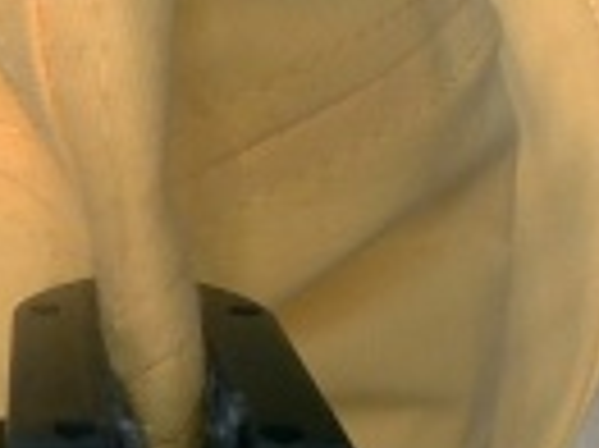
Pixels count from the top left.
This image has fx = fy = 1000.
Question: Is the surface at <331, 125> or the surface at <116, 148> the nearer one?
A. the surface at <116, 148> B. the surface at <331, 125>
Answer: A

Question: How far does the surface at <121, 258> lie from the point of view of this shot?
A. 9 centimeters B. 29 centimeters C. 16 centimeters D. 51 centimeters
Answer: A

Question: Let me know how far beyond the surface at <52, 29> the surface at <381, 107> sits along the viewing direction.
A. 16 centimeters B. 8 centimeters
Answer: B

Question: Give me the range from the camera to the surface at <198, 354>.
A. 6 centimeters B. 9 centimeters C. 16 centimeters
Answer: B

